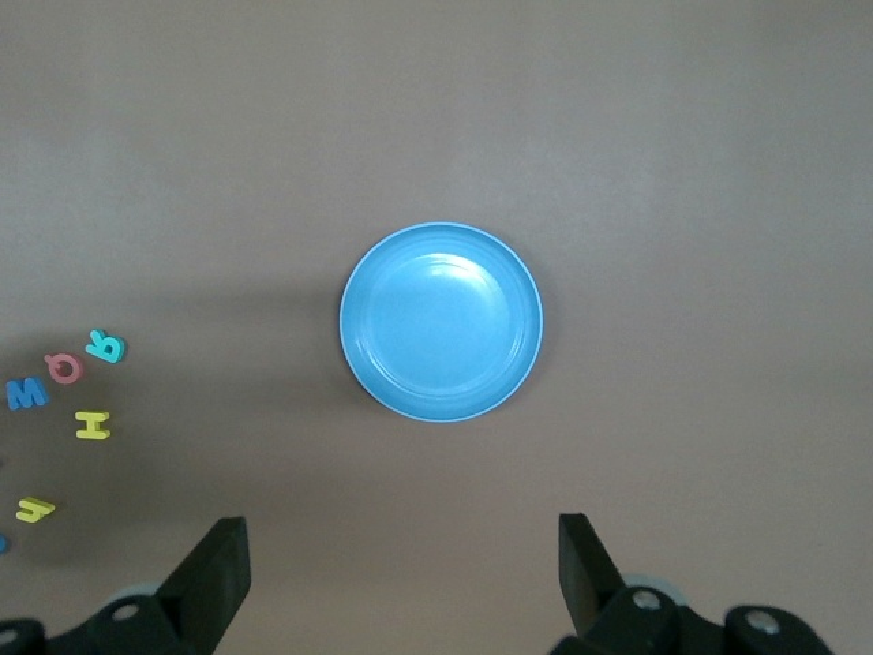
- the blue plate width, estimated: 7.8 in
